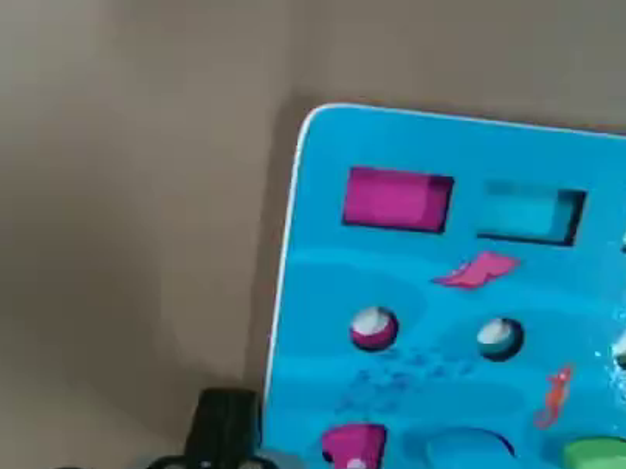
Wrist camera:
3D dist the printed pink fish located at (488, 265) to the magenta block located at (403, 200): 1 inch.
